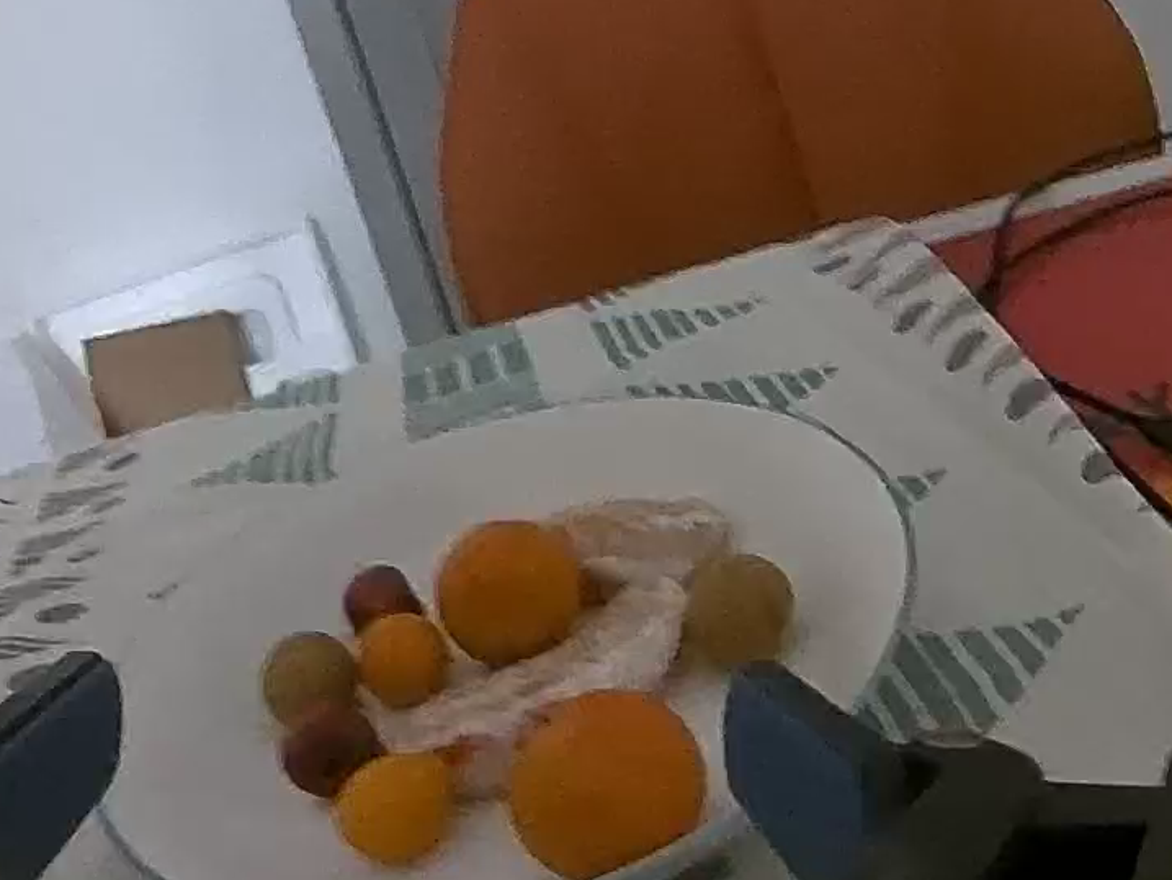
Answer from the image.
Prompt: need width of the small orange fruit at pixel column 394, row 812
(in metres)
Response: 0.027 metres

Prompt: Distance of the white plate at pixel column 203, row 803 relative to the small orange fruit at pixel column 394, row 812? (in metres)
Response: 0.053 metres

